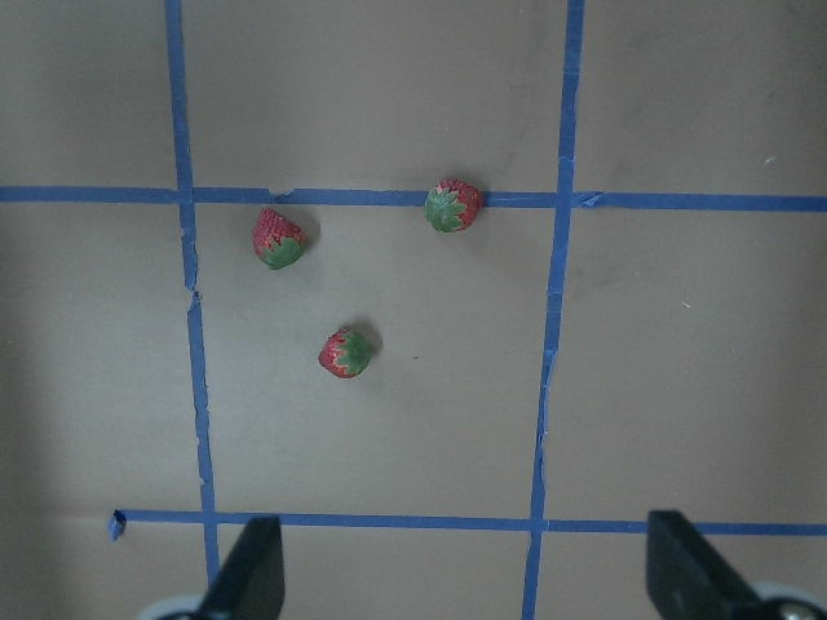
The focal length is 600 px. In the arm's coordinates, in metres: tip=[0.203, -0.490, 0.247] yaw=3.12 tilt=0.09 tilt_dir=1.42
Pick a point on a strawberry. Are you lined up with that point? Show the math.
Strawberry: pixel (277, 238)
Going straight down, the gripper lands at: (440, 327)
Gap right in the image ≈ -0.098 m
Gap up in the image ≈ 0.064 m
Image right, in the arm's axes = (cos(yaw), sin(yaw)) = (cos(3.12), sin(3.12)) = (-1.000, 0.022)
Image up, in the arm's axes = (-sin(yaw), cos(yaw)) = (-0.022, -1.000)
Move = gap right * image right + gap up * image up = -0.098 * (-1.000, 0.022) + 0.064 * (-0.022, -1.000) = (0.097, -0.066) m
New position = tip + move = (0.203, -0.490) + (0.097, -0.066) = (0.300, -0.556) m
Distance to move = sqrt(0.097^2 + (-0.066)^2) = 0.117 m
Lined up (within 0.02 m)? 0.117 >= 0.02, so no
